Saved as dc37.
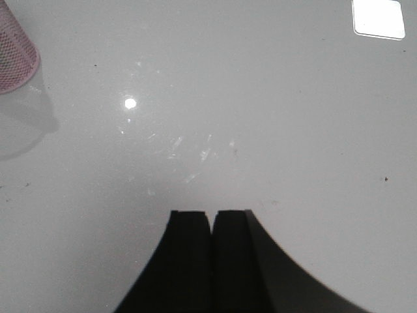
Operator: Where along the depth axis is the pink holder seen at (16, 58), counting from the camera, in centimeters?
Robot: 32.3
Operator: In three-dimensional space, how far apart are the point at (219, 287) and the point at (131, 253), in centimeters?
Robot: 21.9
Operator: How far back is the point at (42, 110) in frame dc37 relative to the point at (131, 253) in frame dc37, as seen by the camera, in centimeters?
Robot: 5.3
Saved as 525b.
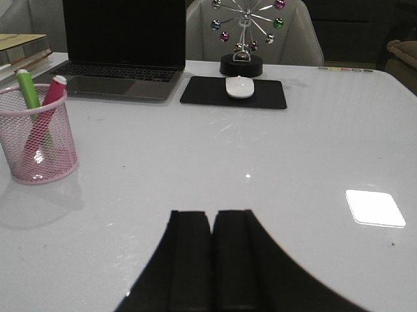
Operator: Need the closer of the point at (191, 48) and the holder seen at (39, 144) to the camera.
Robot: holder seen at (39, 144)
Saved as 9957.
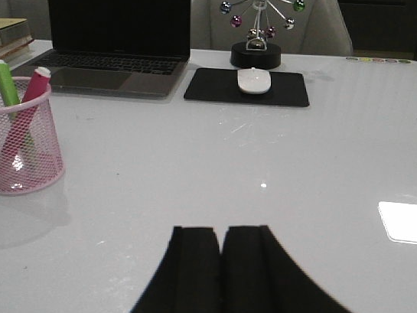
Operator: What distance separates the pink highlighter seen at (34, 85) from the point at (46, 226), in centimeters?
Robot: 13.6
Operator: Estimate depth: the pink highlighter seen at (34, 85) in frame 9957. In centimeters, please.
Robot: 37.5
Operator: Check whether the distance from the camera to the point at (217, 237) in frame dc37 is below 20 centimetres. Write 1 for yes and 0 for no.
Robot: 1
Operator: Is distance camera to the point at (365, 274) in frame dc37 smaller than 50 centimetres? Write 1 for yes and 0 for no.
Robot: 1
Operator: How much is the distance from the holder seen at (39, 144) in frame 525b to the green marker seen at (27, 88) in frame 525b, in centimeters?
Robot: 7.4
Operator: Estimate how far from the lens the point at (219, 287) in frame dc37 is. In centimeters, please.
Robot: 8.0
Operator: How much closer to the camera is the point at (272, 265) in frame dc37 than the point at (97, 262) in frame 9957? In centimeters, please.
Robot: 24.2
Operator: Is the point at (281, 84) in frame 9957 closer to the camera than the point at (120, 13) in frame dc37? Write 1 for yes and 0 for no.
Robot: 0
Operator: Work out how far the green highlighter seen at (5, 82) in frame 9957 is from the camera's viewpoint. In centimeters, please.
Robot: 39.7
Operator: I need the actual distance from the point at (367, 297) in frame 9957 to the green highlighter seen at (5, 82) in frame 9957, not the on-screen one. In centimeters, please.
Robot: 39.6
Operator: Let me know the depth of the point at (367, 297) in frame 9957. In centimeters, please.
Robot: 29.5
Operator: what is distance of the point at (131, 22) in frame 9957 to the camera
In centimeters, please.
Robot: 77.8
